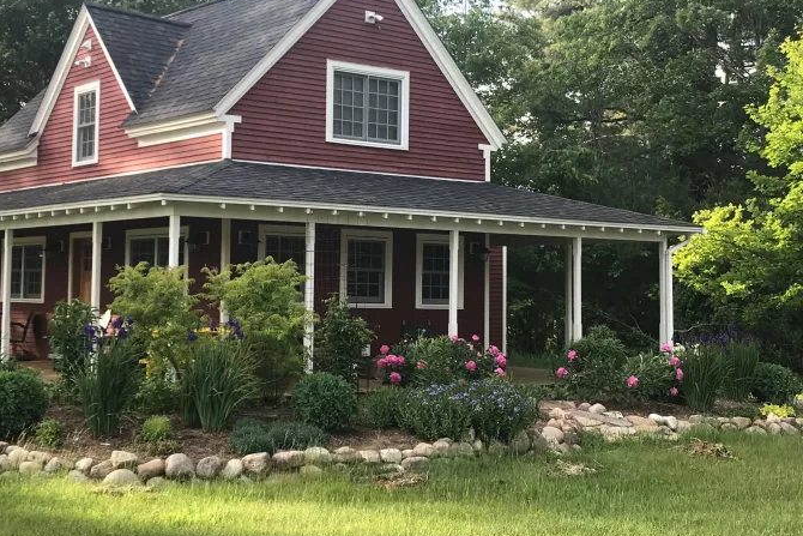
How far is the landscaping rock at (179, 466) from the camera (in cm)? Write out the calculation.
Edge pixels: (164, 466), (194, 466)
Actual size ≈ 26.7 cm
Size in the image = 194 − 164 = 30 px
Focal length ≈ 980 px
Distance = focal length × actual size ÷ size in the image = 980 × 26.7 ÷ 30 = 872.2 cm
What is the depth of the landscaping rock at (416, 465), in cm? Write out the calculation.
Edge pixels: (400, 464), (429, 464)
Actual size ≈ 27.0 cm
Size in the image = 429 − 400 = 29 px
Distance = focal length × actual size ÷ size in the image = 980 × 27.0 ÷ 29 = 912.4 cm
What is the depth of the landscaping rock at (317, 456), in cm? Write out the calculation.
Edge pixels: (303, 456), (332, 456)
Actual size ≈ 26.4 cm
Size in the image = 332 − 303 = 29 px
Distance = focal length × actual size ÷ size in the image = 980 × 26.4 ÷ 29 = 892.1 cm
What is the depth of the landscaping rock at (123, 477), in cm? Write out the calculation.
Edge pixels: (101, 483), (139, 478)
Actual size ≈ 32.7 cm
Size in the image = √((139 − 101)² + (483 − 478)²) = 38 px
Distance = focal length × actual size ÷ size in the image = 980 × 32.7 ÷ 38 = 843.3 cm
